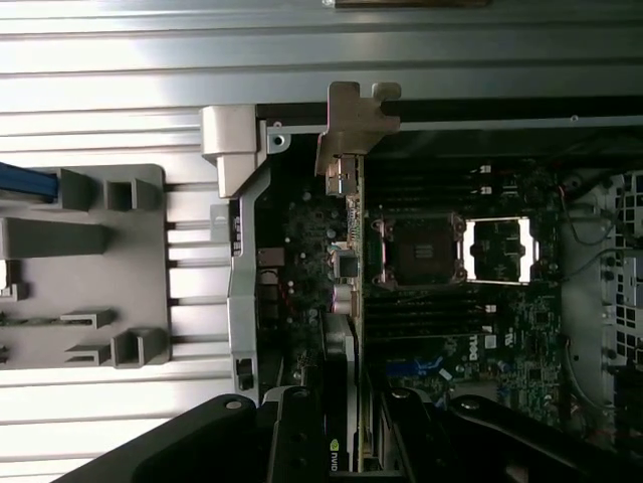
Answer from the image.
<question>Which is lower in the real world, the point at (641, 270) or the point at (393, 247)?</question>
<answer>the point at (393, 247)</answer>
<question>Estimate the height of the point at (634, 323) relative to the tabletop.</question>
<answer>~1.1 inches</answer>
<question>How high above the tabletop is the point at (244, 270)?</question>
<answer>~6.0 inches</answer>
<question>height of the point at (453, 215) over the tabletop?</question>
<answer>~0.7 inches</answer>
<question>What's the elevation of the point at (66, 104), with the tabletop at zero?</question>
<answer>~0.0 inches</answer>
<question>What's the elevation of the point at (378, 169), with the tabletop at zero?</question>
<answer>~0.8 inches</answer>
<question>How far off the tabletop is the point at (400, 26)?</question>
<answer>~0.0 inches</answer>
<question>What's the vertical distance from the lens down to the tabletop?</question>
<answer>~16.2 inches</answer>
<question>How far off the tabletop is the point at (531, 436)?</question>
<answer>~12.9 inches</answer>
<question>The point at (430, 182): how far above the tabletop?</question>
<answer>~0.7 inches</answer>
